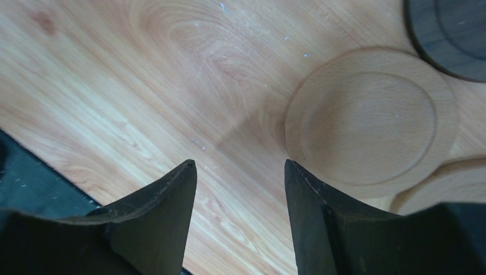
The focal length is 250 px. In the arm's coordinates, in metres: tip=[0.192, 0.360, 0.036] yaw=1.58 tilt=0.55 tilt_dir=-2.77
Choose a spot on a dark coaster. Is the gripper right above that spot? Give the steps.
Dark coaster: pixel (446, 22)
Going straight down, the gripper lands at: (239, 151)
Gap right in the image ≈ 0.101 m
Gap up in the image ≈ 0.077 m
Image right, in the arm's axes = (cos(yaw), sin(yaw)) = (cos(1.58), sin(1.58)) = (-0.009, 1.000)
Image up, in the arm's axes = (-sin(yaw), cos(yaw)) = (-1.000, -0.009)
Move = gap right · image right + gap up · image up = 0.101 · (-0.009, 1.000) + 0.077 · (-1.000, -0.009) = (-0.078, 0.100) m
Target = tip + move = (0.192, 0.360) + (-0.078, 0.100) = (0.114, 0.460) m
Length of the move = √((-0.078)² + 0.100²) = 0.127 m
Lined up (within 0.02 m)? 0.127 ≥ 0.02, so no
